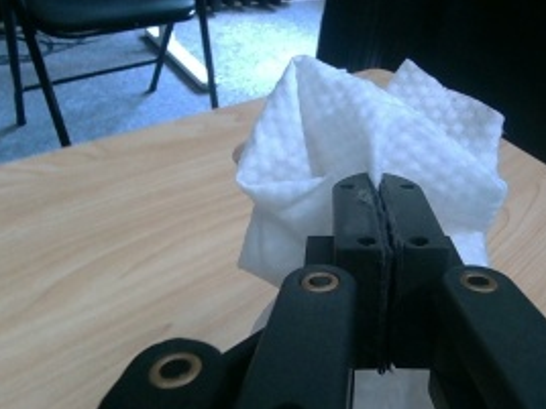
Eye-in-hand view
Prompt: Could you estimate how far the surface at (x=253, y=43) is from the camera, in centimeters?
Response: ~203.9 centimeters

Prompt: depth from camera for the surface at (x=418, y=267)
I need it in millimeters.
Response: ~71 millimeters

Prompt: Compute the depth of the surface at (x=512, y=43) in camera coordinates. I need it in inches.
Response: ~45.0 inches

